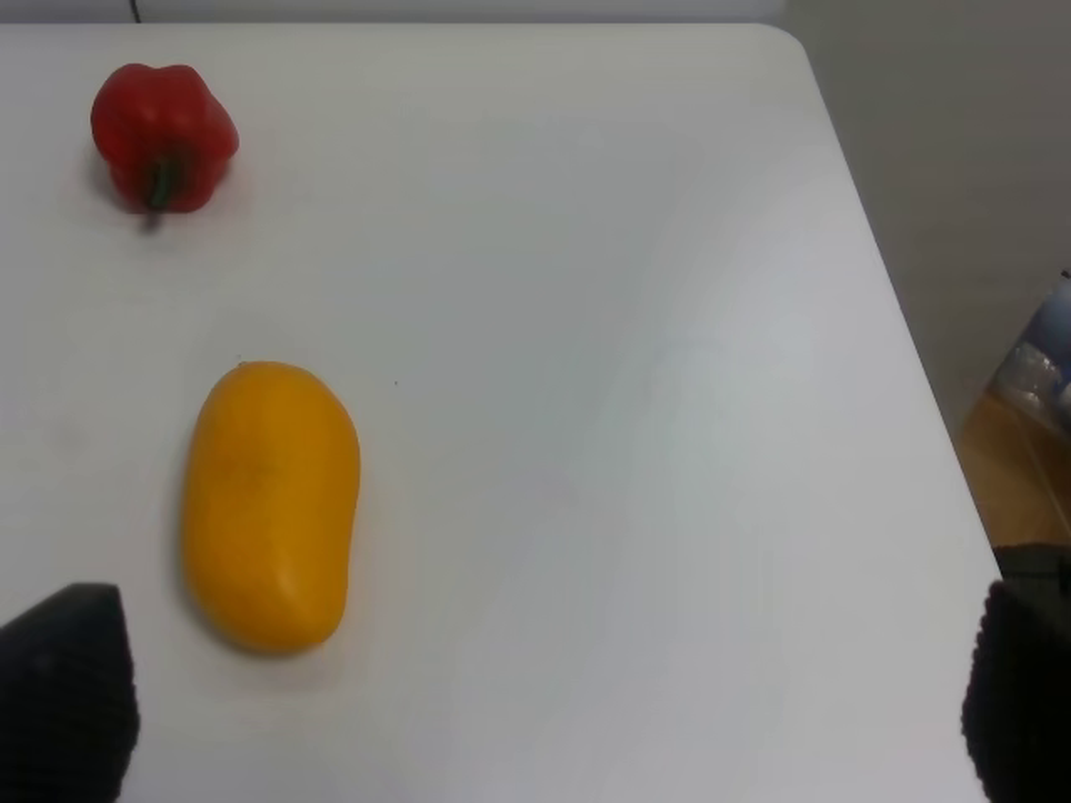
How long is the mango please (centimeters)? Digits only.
11.4
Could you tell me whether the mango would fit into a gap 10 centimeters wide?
yes
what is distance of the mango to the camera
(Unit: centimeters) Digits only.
37.2
